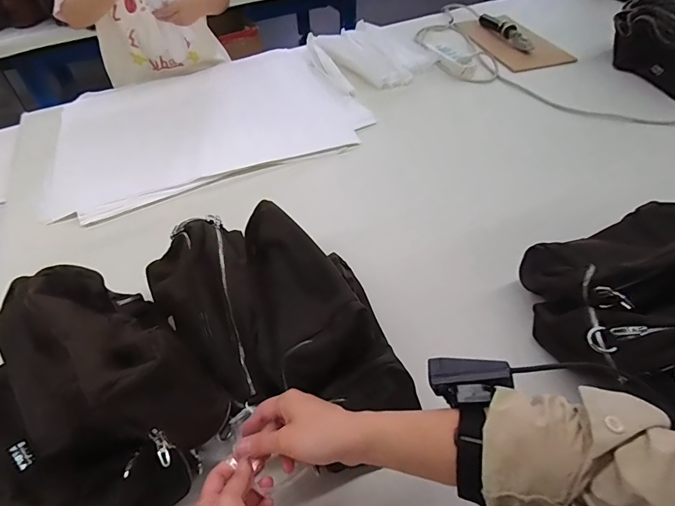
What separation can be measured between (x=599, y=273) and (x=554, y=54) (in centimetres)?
97.6

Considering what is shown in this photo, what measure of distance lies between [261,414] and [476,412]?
21.3cm

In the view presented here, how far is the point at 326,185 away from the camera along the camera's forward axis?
0.87m

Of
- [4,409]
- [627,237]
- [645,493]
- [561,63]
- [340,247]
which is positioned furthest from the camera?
[561,63]

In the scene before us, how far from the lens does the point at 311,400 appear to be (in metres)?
0.41

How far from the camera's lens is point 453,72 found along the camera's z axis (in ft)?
3.89

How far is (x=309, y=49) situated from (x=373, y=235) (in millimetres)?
793

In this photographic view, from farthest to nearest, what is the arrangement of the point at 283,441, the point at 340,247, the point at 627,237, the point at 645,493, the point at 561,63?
1. the point at 561,63
2. the point at 340,247
3. the point at 627,237
4. the point at 283,441
5. the point at 645,493

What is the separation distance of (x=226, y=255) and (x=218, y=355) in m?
0.13

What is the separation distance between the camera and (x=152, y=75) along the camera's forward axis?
1208 millimetres

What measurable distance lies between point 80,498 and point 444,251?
2.073 ft

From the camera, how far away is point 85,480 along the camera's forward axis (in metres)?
0.39

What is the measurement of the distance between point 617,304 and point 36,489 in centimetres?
67.5

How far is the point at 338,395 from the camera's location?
1.578 feet

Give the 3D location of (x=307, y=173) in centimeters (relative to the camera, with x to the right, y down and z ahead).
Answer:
(-6.9, -17.9, 88.7)

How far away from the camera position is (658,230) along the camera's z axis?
653 millimetres

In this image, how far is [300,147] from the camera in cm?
95.2

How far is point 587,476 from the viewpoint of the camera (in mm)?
298

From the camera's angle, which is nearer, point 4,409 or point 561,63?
point 4,409

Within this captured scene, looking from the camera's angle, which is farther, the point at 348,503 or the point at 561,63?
the point at 561,63

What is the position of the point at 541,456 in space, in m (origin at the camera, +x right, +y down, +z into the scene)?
(0.144, 0.146, 0.310)

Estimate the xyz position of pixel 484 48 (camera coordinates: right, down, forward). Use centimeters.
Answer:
(45.8, -64.6, 129.8)

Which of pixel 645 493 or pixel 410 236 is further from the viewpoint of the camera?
pixel 410 236
